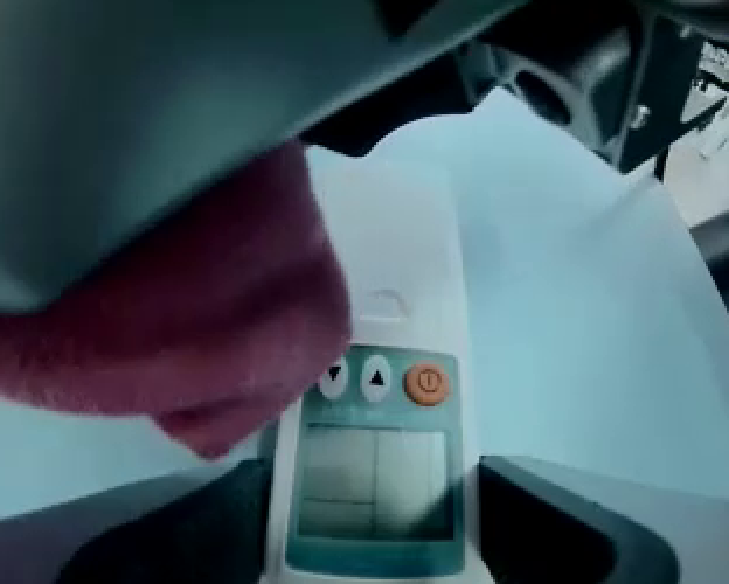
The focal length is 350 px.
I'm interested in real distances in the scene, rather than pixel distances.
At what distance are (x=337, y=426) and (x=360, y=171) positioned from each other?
7.6 cm

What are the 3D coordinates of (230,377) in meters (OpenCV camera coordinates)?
(-0.031, 0.019, 0.077)

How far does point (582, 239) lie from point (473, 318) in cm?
8.4

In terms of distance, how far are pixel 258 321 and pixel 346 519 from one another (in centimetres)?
4.6

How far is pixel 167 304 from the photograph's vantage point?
6.5 cm

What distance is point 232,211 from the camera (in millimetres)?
68

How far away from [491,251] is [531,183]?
0.061 meters

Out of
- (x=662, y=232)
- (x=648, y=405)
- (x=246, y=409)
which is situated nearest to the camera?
(x=246, y=409)

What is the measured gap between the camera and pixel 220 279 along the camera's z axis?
71 mm

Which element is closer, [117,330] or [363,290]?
[117,330]

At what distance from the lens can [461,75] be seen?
10.6cm

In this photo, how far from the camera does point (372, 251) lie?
0.309ft

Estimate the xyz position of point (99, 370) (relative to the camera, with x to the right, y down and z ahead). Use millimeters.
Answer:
(-53, 16, 60)

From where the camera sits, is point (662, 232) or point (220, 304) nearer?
point (220, 304)

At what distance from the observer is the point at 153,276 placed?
0.204 feet

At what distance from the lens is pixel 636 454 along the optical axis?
0.112m

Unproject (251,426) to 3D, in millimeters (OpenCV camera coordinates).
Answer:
(-31, 37, 91)

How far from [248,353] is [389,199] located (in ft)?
0.195

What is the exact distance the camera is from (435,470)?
6.6 cm

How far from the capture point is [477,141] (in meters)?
0.193

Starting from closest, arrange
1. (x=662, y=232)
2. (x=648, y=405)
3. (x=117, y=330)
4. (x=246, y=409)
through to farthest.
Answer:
(x=117, y=330)
(x=246, y=409)
(x=648, y=405)
(x=662, y=232)

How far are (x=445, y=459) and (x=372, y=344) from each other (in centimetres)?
2.9
